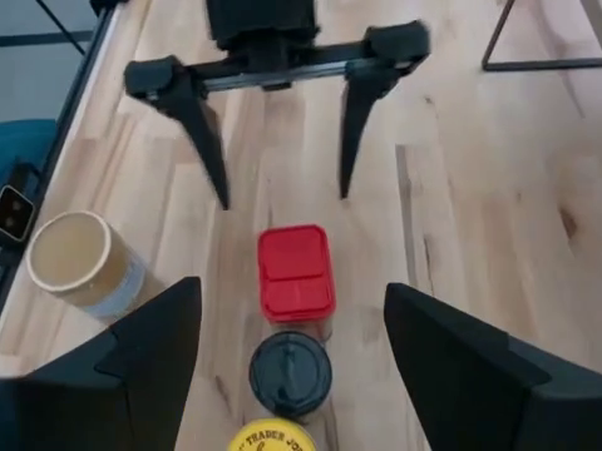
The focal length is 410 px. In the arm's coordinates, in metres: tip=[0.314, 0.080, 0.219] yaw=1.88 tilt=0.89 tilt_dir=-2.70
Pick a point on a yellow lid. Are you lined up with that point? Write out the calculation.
Yellow lid: pixel (276, 432)
Where the gripper would land if it went straight down: (314, 377)
Error right in the picture ≈ -0.020 m
Error up in the picture ≈ -0.026 m
Picture right, in the arm's axes = (cos(yaw), sin(yaw)) = (cos(1.88), sin(1.88)) = (-0.304, 0.953)
Picture up, in the arm's axes = (-sin(yaw), cos(yaw)) = (-0.953, -0.304)
Move = error right × picture right + error up × picture up = -0.020 × (-0.304, 0.953) + (-0.026) × (-0.953, -0.304) = (0.031, -0.011) m
New position = tip + move = (0.314, 0.080) + (0.031, -0.011) = (0.345, 0.069) m
Length of the move = √(0.031² + (-0.011)²) = 0.033 m
Lined up (within 0.02 m)? 0.033 ≥ 0.02, so no
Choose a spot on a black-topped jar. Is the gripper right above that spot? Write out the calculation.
Black-topped jar: pixel (290, 363)
Where the gripper would land if it went straight down: (314, 377)
Error right in the picture ≈ -0.012 m
Error up in the picture ≈ 0.007 m
Picture right, in the arm's axes = (cos(yaw), sin(yaw)) = (cos(1.88), sin(1.88)) = (-0.304, 0.953)
Picture up, in the arm's axes = (-sin(yaw), cos(yaw)) = (-0.953, -0.304)
Move = error right × picture right + error up × picture up = -0.012 × (-0.304, 0.953) + 0.007 × (-0.953, -0.304) = (-0.003, -0.014) m
New position = tip + move = (0.314, 0.080) + (-0.003, -0.014) = (0.311, 0.066) m
Length of the move = √((-0.003)² + (-0.014)²) = 0.014 m
Lined up (within 0.02 m)? 0.014 < 0.02, so yes
